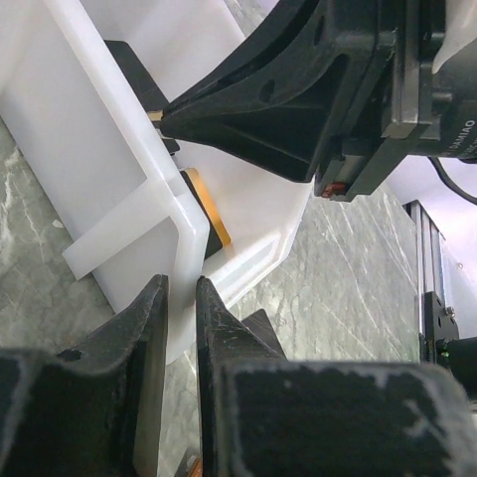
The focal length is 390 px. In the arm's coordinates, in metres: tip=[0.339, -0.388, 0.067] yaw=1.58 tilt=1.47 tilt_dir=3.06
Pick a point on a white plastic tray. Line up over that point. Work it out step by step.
White plastic tray: at (43, 65)
Where the gripper would land: (123, 328)
Error right in the picture ≈ -0.078 m
Error up in the picture ≈ 0.076 m
Picture right, in the arm's axes = (cos(yaw), sin(yaw)) = (cos(1.58), sin(1.58)) = (-0.009, 1.000)
Picture up, in the arm's axes = (-sin(yaw), cos(yaw)) = (-1.000, -0.009)
Move = error right × picture right + error up × picture up = -0.078 × (-0.009, 1.000) + 0.076 × (-1.000, -0.009) = (-0.075, -0.079) m
New position = tip + move = (0.339, -0.388) + (-0.075, -0.079) = (0.264, -0.467) m
Distance to move = √((-0.075)² + (-0.079)²) = 0.109 m
Already lined up (within 0.02 m)? 0.109 ≥ 0.02, so no
